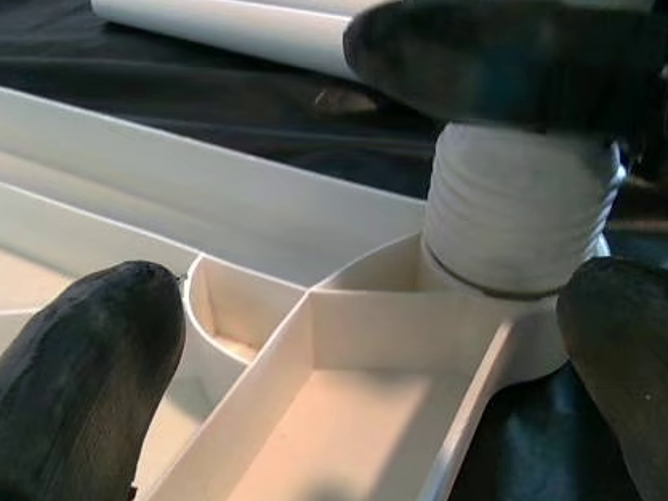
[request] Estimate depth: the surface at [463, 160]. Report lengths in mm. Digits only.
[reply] 163
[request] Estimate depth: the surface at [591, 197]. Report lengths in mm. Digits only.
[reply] 157
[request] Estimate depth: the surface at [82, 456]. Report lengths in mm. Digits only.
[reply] 65
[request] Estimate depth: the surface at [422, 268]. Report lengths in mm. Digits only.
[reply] 193
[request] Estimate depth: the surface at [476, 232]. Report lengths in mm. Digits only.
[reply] 170
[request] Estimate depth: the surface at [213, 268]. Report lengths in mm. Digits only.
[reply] 190
